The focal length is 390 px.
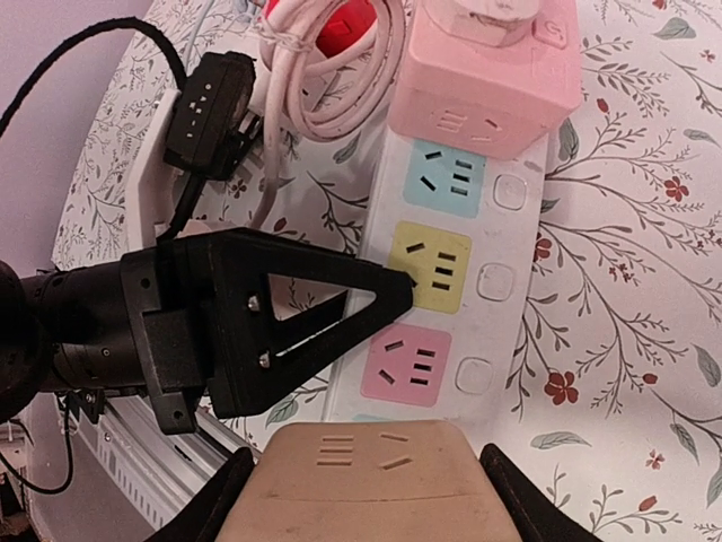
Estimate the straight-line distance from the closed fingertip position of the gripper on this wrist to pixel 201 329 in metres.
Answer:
0.068

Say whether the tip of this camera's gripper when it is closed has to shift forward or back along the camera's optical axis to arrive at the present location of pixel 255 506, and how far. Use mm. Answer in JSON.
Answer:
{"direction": "back", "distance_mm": 33}

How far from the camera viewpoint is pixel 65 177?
1.545 feet

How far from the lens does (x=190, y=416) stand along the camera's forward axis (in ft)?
0.375

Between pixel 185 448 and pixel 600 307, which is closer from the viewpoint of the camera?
pixel 600 307

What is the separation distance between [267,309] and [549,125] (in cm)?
12.4

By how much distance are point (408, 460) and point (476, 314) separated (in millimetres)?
97

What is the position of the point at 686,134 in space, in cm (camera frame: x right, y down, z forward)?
(18.1, -7.5, 15.3)

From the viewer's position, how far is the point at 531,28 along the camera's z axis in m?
0.108

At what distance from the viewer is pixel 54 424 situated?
393 millimetres

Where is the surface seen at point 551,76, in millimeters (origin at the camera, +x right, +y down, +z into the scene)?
(64, -66, 110)

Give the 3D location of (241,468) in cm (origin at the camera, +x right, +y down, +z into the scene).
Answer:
(-2.9, 4.8, 8.2)

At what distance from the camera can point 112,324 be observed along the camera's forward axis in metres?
0.125

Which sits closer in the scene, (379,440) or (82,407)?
(379,440)

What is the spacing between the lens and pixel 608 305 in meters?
0.166

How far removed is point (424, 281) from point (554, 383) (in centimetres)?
8.8

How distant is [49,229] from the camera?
47.4 centimetres

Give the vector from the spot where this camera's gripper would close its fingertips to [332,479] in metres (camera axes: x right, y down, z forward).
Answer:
(-0.007, -0.009, -0.021)

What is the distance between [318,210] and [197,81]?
0.127m

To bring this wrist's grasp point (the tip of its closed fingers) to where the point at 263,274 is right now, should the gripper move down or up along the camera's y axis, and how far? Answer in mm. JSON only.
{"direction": "up", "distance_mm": 51}

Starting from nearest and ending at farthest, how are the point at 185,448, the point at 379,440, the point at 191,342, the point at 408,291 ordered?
1. the point at 379,440
2. the point at 191,342
3. the point at 408,291
4. the point at 185,448

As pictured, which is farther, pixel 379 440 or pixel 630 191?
pixel 630 191

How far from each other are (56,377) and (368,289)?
0.141m

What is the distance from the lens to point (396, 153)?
16.8 cm

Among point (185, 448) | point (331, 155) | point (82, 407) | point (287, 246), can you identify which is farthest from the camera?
point (82, 407)

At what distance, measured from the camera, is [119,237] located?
0.354 metres

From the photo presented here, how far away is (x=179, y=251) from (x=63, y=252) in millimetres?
464
